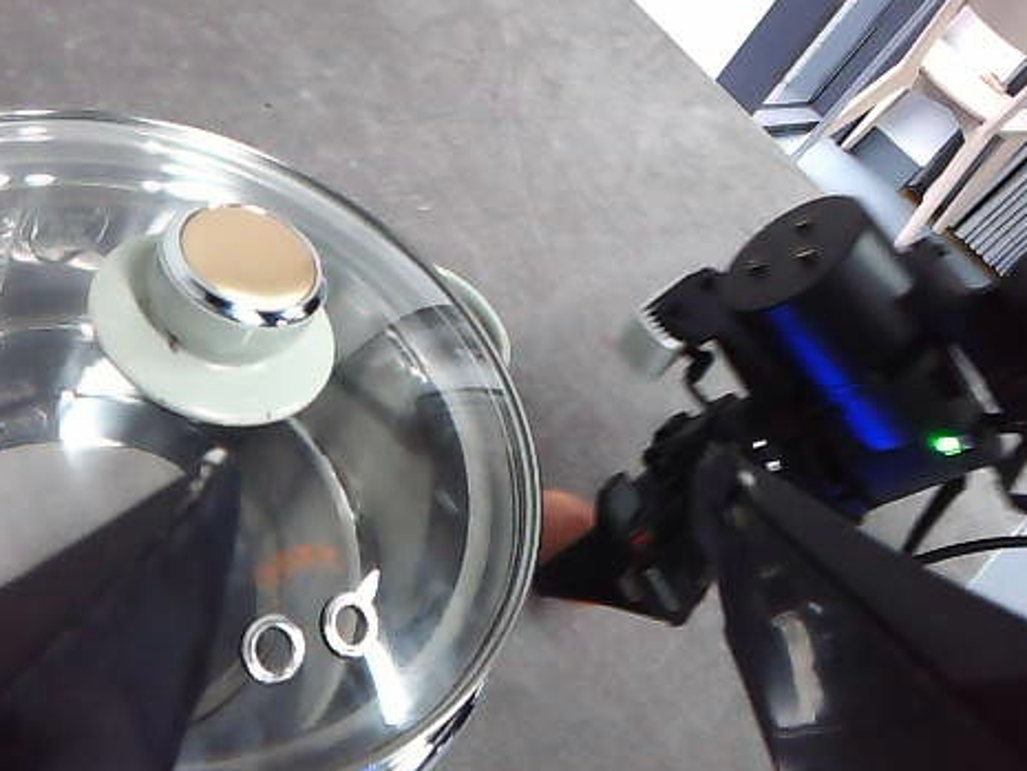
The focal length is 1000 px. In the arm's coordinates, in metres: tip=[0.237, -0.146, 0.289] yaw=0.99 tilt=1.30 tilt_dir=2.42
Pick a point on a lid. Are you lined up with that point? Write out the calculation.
Lid: pixel (80, 414)
Where the gripper would land if lowered vertically: below the image
Offset right in the image ≈ -0.059 m
Offset up in the image ≈ 0.183 m
Image right, in the arm's axes = (cos(yaw), sin(yaw)) = (cos(0.99), sin(0.99)) = (0.549, 0.836)
Image up, in the arm's axes = (-sin(yaw), cos(yaw)) = (-0.836, 0.549)
Move = offset right × image right + offset up × image up = -0.059 × (0.549, 0.836) + 0.183 × (-0.836, 0.549) = (-0.185, 0.051) m
New position = tip + move = (0.237, -0.146) + (-0.185, 0.051) = (0.052, -0.095) m
Distance to move = √((-0.185)² + 0.051²) = 0.192 m
Lined up (within 0.02 m)? 0.192 ≥ 0.02, so no
